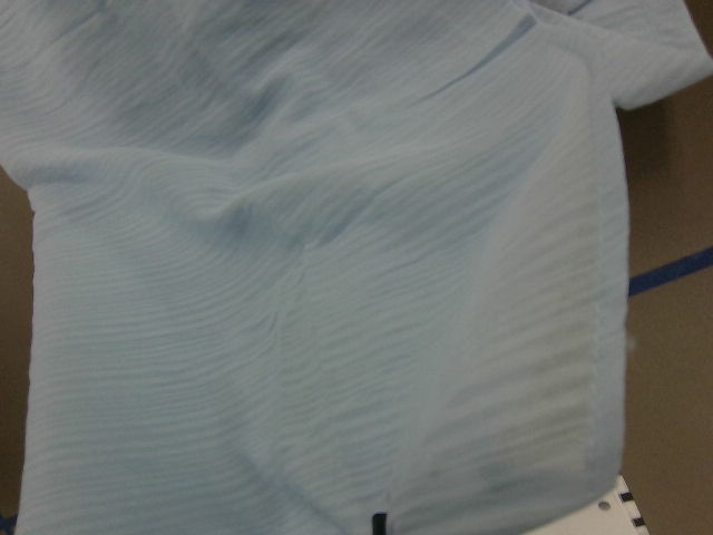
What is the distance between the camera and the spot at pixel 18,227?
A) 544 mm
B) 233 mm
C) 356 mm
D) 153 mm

C) 356 mm

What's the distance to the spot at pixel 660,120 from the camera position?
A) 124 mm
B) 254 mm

B) 254 mm

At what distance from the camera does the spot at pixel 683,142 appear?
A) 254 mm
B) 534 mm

A) 254 mm

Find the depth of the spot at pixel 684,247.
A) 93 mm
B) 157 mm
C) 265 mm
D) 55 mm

C) 265 mm

